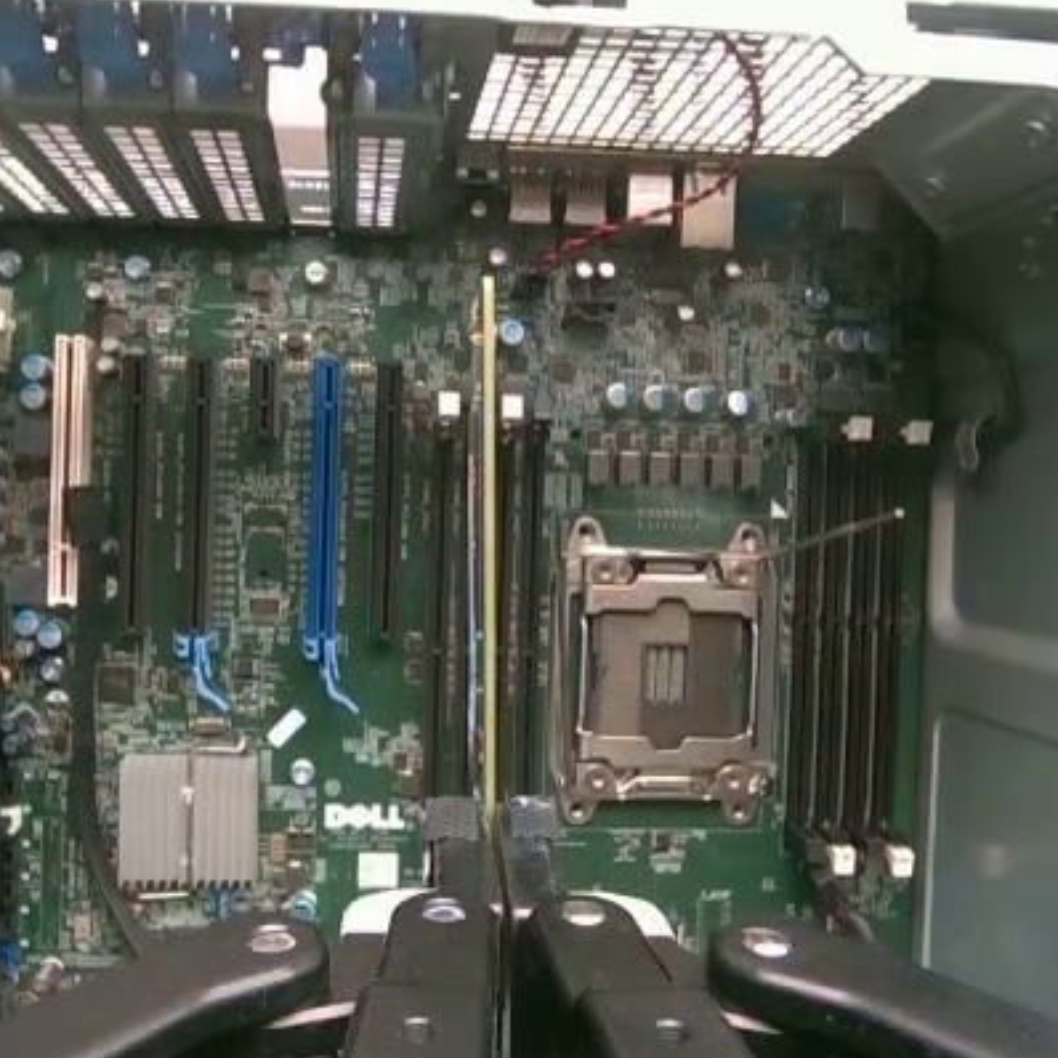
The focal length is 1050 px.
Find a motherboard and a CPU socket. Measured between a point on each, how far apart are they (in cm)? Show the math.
Motherboard: at (330, 578), depth ≈ 34.3 cm
CPU socket: at (668, 631), depth ≈ 35.3 cm
Offset across the image ≈ 11.4 cm
Depth offset = 35.3 − 34.3 = 1.0 cm
Distance = √(offset across the image² + depth offset²) = √(11.4² + 1.0²) = 11.4 cm
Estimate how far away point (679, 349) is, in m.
0.356
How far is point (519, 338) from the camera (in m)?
0.346
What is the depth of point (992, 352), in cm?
32.8
